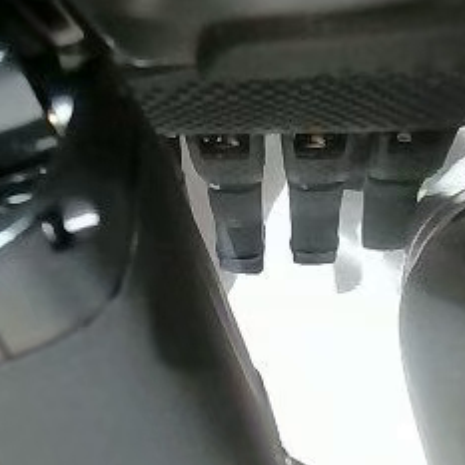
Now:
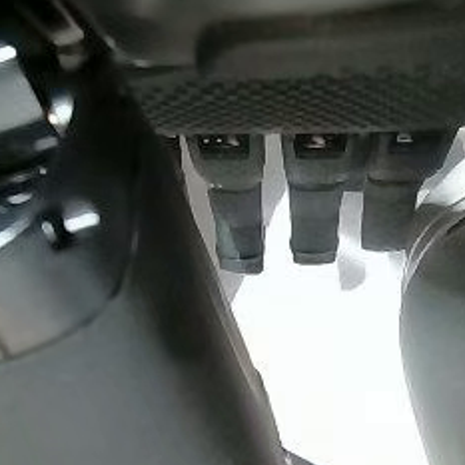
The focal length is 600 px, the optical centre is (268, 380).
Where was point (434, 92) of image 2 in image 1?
on the gripper
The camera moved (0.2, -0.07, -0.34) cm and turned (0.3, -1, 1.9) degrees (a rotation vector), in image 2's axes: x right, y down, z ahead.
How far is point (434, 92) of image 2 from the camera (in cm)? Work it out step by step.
Same point in image 1: it moves with the camera, so can't triangulate
Depth by eye ≈ 6.1 cm
